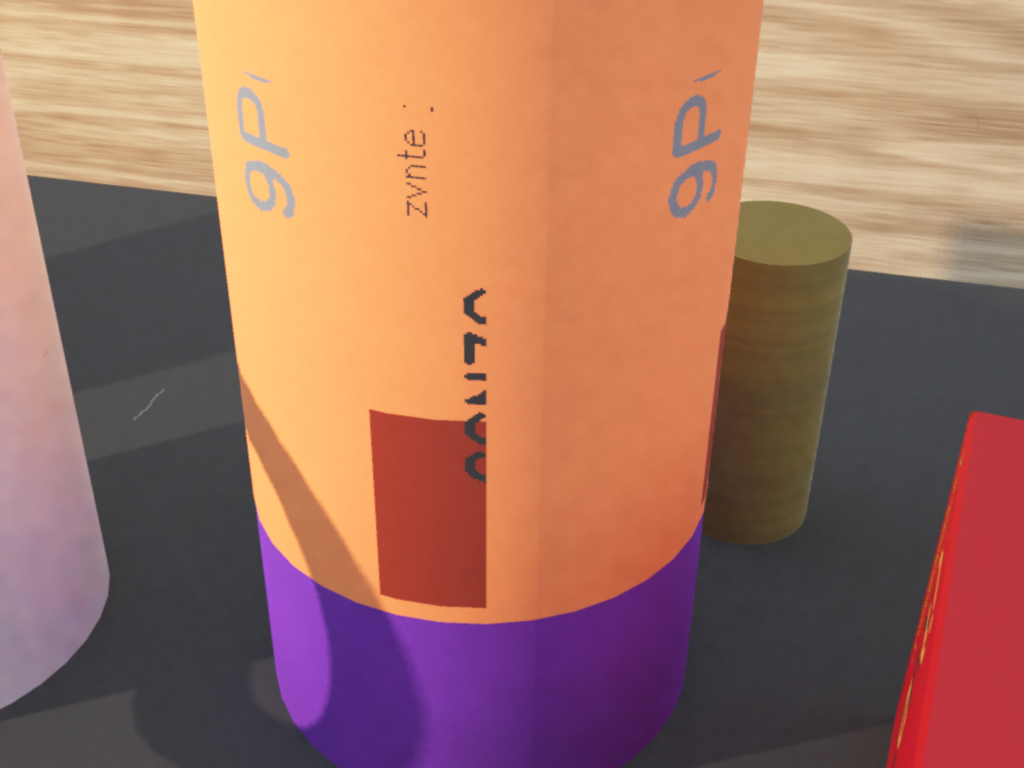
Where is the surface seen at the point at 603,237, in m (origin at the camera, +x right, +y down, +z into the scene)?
(0.011, -0.018, 0.154)

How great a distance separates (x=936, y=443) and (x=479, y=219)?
180 millimetres

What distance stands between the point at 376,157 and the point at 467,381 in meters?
0.03

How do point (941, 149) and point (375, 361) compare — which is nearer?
point (375, 361)

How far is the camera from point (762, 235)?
238mm

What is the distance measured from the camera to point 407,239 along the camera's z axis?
152mm

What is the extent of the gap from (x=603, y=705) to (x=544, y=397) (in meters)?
0.06

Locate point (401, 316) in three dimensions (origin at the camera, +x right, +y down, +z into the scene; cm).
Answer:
(-1.4, -0.8, 15.7)

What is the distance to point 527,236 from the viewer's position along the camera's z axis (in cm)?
15.1

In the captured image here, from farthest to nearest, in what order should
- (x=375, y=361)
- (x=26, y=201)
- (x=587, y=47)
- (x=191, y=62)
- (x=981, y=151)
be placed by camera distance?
(x=191, y=62)
(x=981, y=151)
(x=26, y=201)
(x=375, y=361)
(x=587, y=47)

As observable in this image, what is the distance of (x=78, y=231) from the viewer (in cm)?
38.3

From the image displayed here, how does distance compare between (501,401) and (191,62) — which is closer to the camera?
(501,401)

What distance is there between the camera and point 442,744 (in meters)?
0.20

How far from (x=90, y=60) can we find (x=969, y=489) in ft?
1.98

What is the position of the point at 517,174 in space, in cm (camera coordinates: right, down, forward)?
(0.1, -2.4, 14.7)

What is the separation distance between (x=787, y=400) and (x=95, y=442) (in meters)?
0.16

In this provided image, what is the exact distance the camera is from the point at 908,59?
0.57 m

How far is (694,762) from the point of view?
0.21m

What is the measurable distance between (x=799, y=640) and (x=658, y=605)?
5.2 centimetres

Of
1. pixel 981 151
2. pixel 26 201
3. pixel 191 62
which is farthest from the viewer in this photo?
pixel 191 62

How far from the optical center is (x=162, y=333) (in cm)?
33.2

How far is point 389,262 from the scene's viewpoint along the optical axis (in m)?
0.15
